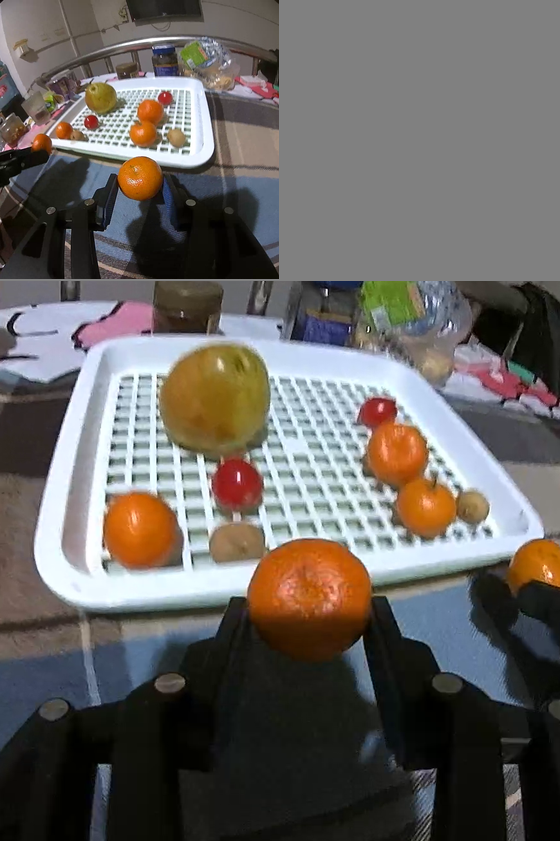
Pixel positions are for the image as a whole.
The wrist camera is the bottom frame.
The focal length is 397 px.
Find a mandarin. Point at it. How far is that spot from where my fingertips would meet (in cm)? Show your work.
Where the fingertips would meet: at (305, 609), depth ≈ 13.1 cm
Mandarin: at (310, 601), depth ≈ 10.5 cm
Forward = object depth − fingertip depth = 10.5 − 13.1 = -2.6 cm
Right of the fingertips ≈ 0.1 cm
Down from the fingertips ≈ -0.9 cm
Distance = √(forward² + right² + down²) = √((-2.6)² + 0.1² + (-0.9)²) = 2.8 cm
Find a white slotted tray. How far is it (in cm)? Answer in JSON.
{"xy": [184, 588], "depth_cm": 15.4}
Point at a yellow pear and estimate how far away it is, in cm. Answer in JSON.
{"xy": [214, 398], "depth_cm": 21.3}
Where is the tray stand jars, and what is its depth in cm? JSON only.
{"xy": [189, 306], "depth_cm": 33.5}
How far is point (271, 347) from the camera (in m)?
0.342
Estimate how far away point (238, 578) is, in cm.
16.4
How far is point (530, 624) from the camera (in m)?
0.233
